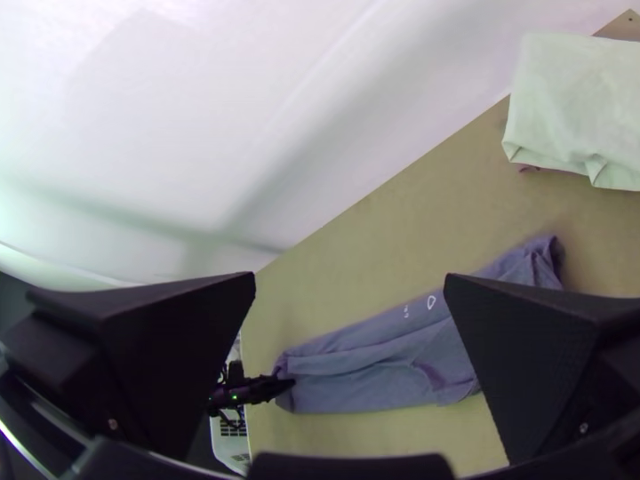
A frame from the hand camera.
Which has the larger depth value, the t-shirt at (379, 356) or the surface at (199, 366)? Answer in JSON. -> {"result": "t-shirt at (379, 356)"}
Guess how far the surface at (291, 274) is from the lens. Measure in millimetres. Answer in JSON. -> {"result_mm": 757}
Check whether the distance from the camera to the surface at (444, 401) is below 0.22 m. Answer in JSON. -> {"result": false}
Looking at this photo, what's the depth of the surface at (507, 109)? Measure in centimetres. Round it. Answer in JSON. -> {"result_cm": 36}
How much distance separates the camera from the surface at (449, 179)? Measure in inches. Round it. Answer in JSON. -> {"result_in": 17}
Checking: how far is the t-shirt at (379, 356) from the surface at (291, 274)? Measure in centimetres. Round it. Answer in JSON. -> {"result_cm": 36}
